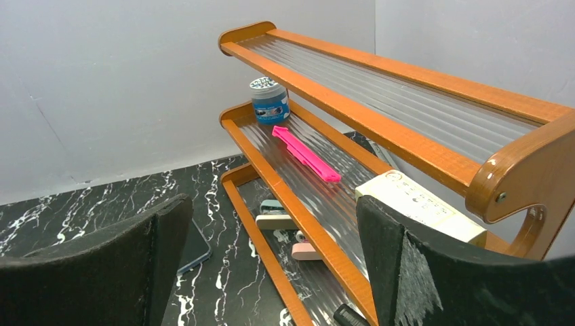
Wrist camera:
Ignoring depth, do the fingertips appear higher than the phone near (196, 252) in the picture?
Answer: Yes.
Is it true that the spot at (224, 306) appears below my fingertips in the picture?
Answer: Yes.
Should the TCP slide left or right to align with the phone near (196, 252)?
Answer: Left.
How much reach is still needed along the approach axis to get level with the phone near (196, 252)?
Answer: 0.132 m.
